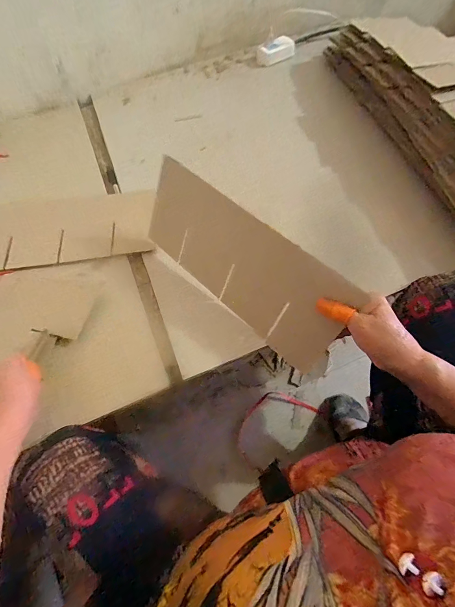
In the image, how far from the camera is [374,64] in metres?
0.622

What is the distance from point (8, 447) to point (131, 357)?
180mm

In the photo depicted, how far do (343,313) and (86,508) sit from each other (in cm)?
36.0

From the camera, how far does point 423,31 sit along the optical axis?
25.95 inches

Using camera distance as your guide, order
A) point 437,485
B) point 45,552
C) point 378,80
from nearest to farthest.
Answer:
1. point 437,485
2. point 45,552
3. point 378,80

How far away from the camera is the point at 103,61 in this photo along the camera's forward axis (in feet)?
2.453

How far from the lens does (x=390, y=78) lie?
0.583 meters

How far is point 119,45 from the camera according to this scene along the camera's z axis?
0.738m

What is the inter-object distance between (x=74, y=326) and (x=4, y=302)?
0.135 metres

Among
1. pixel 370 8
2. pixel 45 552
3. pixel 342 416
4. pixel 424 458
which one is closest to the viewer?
pixel 424 458

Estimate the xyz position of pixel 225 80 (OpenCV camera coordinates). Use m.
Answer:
(-0.005, -0.549, 0.770)

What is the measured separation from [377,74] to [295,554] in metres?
0.783

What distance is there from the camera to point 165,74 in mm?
808

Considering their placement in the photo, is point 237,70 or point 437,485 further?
point 237,70

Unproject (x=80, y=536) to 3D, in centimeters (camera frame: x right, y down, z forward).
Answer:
(-15.4, 24.4, 32.8)

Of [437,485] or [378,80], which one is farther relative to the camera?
[378,80]

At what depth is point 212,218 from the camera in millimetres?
447

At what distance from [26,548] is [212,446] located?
0.510 m

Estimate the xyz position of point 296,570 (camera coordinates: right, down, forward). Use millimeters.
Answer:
(45, 172, 201)

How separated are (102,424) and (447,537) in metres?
0.407

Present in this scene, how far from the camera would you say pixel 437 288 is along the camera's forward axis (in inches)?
17.04

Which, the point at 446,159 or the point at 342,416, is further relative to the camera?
the point at 342,416

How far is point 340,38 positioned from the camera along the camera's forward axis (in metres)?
0.706
